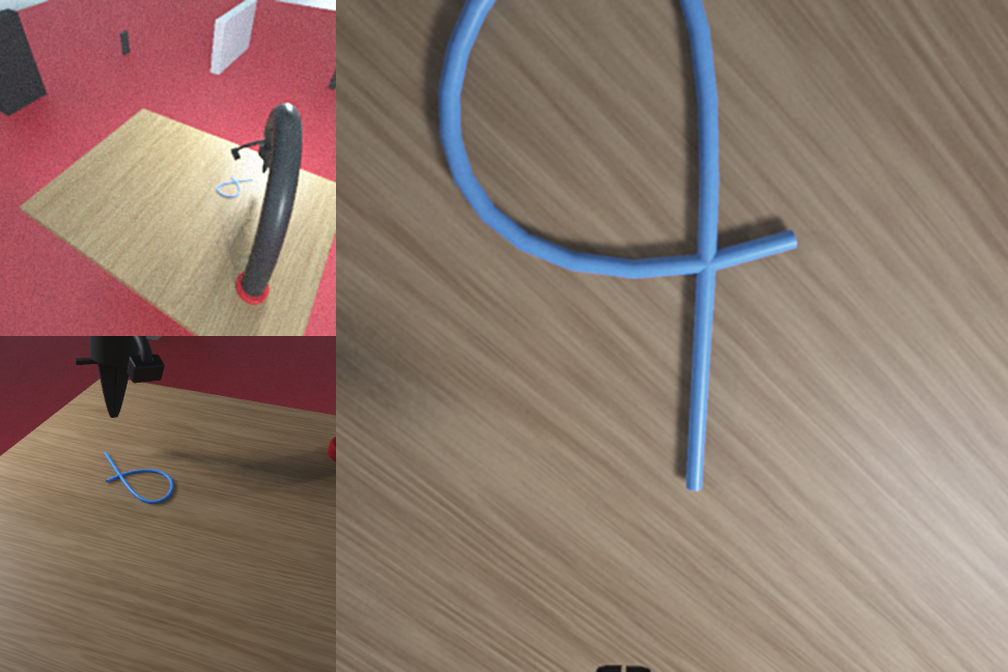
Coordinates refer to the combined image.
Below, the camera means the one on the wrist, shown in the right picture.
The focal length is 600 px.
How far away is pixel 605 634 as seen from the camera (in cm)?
20.3

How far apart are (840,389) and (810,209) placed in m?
0.06

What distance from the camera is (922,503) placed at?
19.6 cm

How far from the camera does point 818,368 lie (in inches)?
6.98

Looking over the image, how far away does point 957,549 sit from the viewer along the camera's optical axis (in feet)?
0.67

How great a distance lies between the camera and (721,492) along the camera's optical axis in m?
0.19

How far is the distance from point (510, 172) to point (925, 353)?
0.418 feet

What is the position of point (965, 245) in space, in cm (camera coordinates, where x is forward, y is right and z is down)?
(16.9, 8.1, -2.5)

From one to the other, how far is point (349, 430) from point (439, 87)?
0.10m

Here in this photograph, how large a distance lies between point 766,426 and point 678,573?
0.06m

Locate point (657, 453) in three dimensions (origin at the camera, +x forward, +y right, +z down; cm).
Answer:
(18.2, -0.5, 3.6)

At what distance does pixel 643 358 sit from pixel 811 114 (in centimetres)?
7.8

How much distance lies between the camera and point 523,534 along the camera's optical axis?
0.614 ft

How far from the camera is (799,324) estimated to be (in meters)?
0.17

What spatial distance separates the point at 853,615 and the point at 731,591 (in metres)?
0.04

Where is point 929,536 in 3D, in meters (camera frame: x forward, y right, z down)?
(0.200, 0.084, 0.066)

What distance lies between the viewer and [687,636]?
0.674 feet

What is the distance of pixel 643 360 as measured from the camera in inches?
6.76
